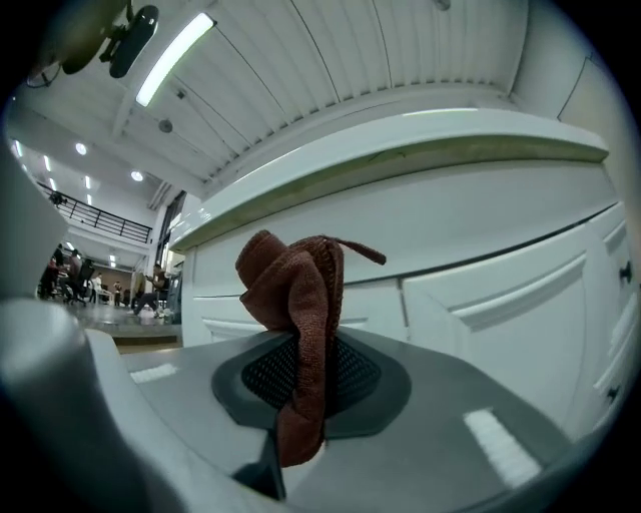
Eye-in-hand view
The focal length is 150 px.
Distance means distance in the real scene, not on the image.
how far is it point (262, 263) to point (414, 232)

12.6 cm.

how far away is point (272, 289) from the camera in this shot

9.4 cm.

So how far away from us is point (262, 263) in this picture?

9.6 cm.

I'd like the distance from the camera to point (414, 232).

12.2 cm.

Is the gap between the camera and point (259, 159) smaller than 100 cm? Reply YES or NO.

NO.

